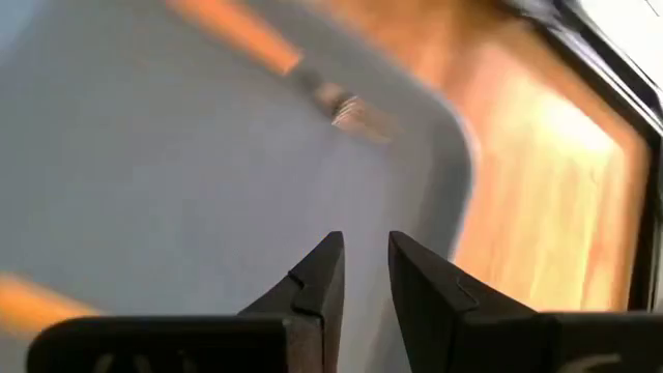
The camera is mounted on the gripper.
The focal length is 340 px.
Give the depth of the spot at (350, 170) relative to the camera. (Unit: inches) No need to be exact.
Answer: 11 inches
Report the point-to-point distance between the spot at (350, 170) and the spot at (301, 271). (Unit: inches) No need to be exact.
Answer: 8 inches
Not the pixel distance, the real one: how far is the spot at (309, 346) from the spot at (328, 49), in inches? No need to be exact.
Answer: 11 inches
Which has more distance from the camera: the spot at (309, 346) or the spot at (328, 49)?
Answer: the spot at (328, 49)
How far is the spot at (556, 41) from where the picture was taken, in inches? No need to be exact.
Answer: 16 inches
